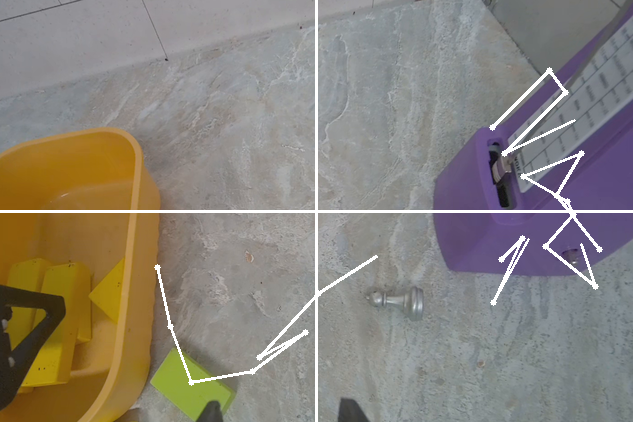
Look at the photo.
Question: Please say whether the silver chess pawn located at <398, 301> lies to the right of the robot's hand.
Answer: Yes.

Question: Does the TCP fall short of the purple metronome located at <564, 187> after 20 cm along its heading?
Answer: No.

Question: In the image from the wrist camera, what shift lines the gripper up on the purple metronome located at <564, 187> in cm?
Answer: Right 16 cm and up 3 cm.

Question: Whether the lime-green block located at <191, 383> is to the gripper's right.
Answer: No.

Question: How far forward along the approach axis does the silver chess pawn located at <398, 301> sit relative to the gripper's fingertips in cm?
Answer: 13 cm.

